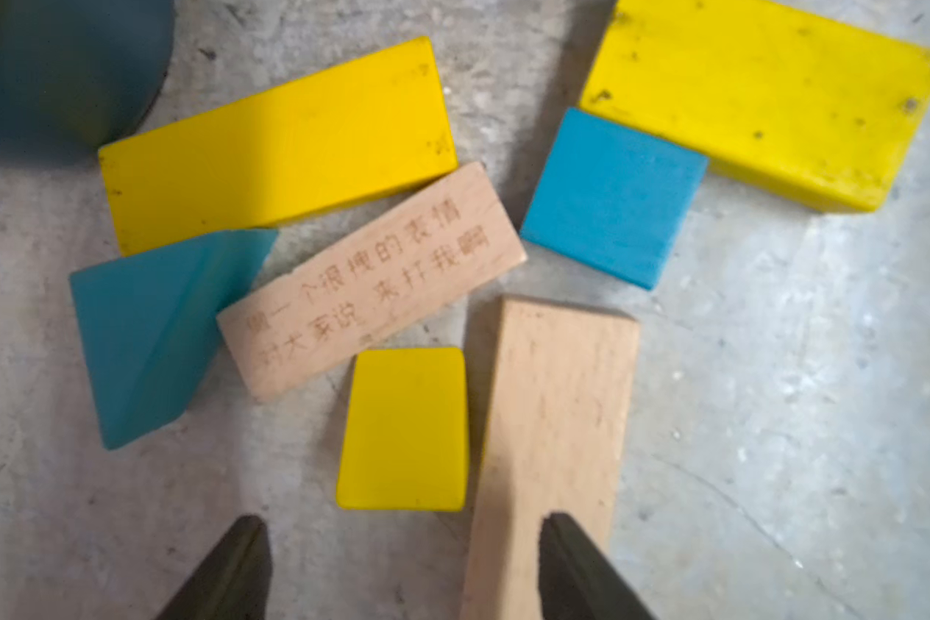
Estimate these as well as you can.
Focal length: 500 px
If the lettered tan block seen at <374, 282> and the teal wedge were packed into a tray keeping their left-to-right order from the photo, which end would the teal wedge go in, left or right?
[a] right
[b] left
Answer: [b]
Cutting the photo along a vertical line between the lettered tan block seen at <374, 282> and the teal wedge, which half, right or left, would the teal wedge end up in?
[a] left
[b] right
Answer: [a]
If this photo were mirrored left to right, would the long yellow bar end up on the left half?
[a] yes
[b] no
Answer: [b]
